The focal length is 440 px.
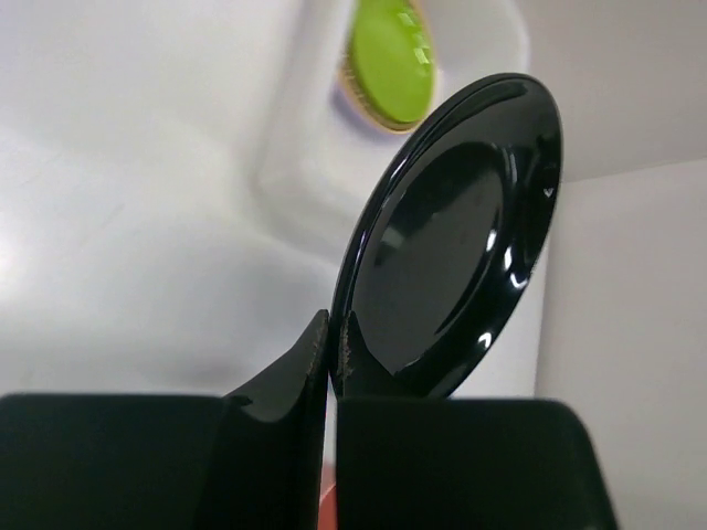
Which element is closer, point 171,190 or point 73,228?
point 73,228

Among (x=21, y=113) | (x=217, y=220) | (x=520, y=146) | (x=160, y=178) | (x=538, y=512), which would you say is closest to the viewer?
(x=538, y=512)

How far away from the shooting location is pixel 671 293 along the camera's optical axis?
749 mm

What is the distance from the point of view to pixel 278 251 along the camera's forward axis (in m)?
0.441

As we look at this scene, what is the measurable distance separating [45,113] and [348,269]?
11.93 inches

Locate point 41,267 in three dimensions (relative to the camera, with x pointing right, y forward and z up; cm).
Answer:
(-22.0, 30.2, 0.1)

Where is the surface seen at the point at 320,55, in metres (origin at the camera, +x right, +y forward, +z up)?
(-0.025, 0.333, 0.164)

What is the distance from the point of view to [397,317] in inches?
7.05

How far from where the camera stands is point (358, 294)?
0.140 metres

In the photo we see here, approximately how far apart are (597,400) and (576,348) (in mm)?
100

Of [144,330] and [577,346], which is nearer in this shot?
[144,330]

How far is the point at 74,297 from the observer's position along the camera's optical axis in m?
0.315

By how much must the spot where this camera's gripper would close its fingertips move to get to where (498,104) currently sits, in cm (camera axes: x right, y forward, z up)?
(6.0, 1.1, 7.8)

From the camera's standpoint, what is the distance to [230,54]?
16.19 inches

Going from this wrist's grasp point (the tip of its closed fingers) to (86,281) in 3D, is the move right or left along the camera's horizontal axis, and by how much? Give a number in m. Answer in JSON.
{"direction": "left", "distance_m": 0.193}

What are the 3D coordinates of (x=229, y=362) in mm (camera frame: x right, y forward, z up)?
(-114, 397, -86)

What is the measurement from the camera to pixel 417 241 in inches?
6.70

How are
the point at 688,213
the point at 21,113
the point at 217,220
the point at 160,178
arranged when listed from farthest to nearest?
the point at 688,213 → the point at 217,220 → the point at 160,178 → the point at 21,113

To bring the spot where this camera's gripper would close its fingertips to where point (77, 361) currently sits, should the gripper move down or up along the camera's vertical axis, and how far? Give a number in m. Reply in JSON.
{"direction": "down", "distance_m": 0.051}

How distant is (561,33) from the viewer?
0.590 meters

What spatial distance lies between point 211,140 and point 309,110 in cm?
12.4

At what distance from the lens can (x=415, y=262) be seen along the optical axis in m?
0.175

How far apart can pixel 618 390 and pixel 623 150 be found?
0.440 m

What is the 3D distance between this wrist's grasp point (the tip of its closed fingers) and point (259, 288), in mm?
286

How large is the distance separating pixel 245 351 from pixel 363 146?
282 millimetres

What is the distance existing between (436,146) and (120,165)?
0.290 metres

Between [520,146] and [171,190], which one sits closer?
[520,146]
